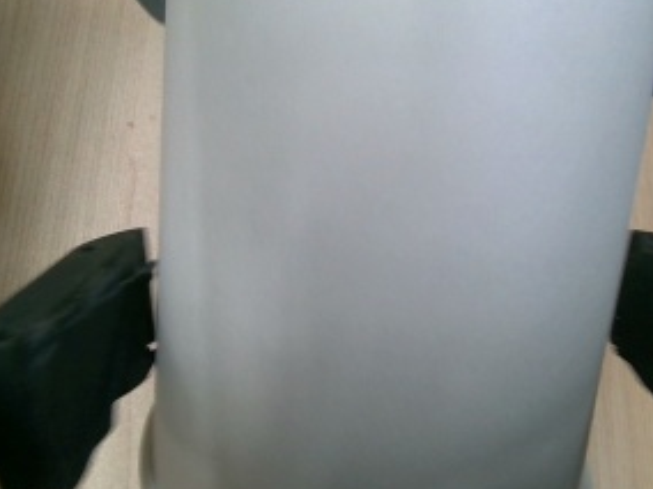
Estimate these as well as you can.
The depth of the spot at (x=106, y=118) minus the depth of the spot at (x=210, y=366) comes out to 0.117 metres.
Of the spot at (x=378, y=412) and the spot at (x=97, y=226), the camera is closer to the spot at (x=378, y=412).
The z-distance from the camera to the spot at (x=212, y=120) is 0.053 metres.
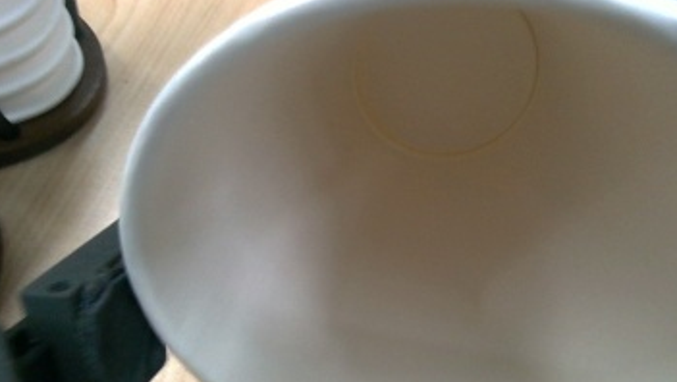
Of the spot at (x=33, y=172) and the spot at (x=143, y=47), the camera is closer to the spot at (x=33, y=172).
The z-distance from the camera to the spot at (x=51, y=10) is 0.174 metres.
